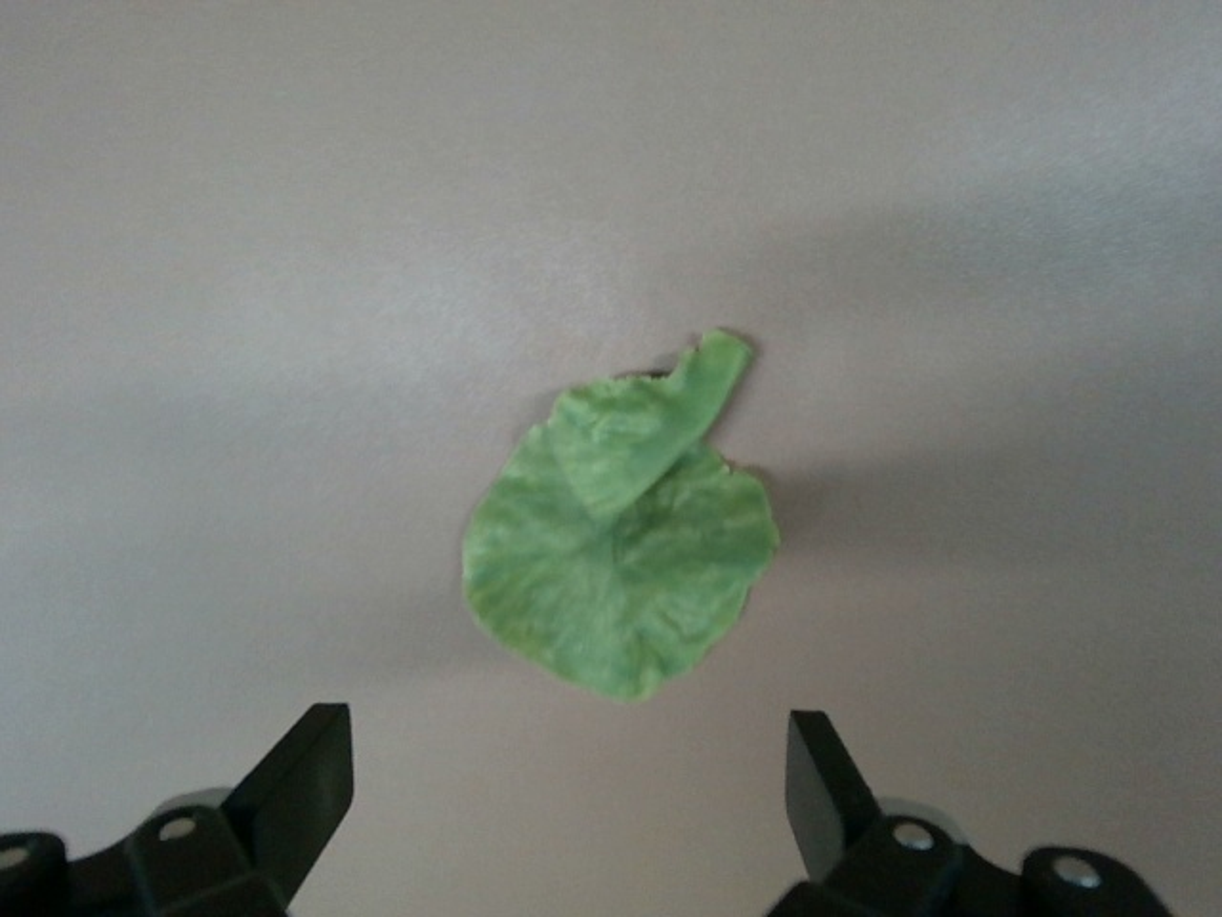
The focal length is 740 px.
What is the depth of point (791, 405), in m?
0.25
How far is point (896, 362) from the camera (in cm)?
24.6
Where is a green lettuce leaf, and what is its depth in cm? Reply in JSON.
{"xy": [617, 545], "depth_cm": 26.7}
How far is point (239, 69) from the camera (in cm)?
25.1
